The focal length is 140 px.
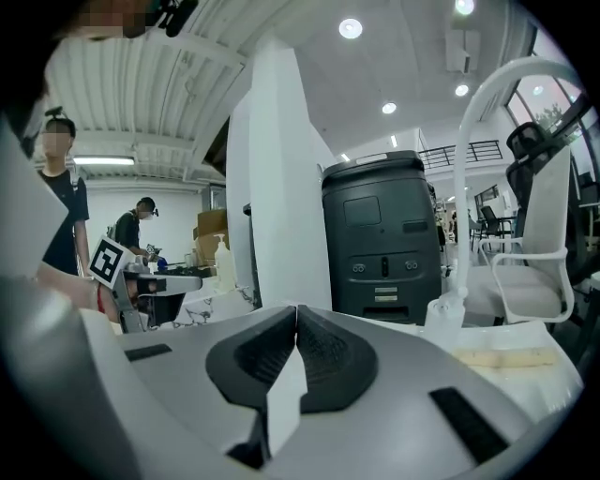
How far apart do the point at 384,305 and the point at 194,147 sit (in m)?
2.99

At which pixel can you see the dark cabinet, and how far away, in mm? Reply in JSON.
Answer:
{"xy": [381, 235], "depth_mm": 566}

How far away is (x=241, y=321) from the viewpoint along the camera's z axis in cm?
7.6

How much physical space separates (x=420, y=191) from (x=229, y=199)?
4.961 ft

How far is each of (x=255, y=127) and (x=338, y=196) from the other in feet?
1.73

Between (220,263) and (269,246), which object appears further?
(220,263)

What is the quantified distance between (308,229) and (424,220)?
1.623 ft

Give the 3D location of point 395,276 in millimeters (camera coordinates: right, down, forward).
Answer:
(419, 153, 538)

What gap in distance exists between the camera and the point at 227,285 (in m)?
0.65

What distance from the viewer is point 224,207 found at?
6.700 ft

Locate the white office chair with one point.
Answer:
(534, 243)

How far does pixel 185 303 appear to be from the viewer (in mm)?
443

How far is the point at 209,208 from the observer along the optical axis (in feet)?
6.29

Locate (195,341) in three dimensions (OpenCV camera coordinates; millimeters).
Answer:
(-50, 49, 51)

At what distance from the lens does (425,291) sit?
476mm

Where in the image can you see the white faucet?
(464,206)

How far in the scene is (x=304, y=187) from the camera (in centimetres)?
54.9

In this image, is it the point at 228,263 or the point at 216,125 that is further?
the point at 216,125

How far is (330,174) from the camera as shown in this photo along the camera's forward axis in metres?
0.62

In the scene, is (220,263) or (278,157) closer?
(278,157)
